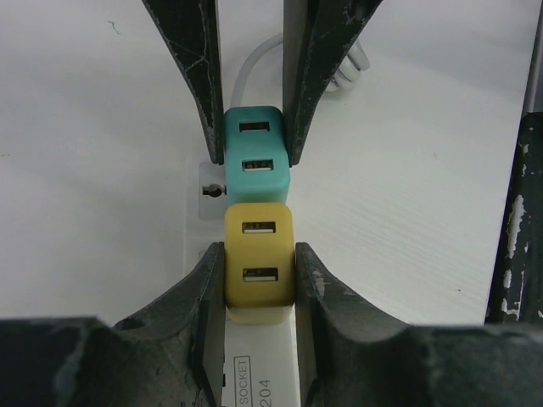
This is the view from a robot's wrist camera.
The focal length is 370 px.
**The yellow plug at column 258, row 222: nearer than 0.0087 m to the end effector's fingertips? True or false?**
false

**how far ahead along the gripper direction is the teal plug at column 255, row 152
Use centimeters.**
approx. 2.9 cm

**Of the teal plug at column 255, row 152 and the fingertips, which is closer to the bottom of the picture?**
the fingertips

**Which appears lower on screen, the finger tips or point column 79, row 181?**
the finger tips

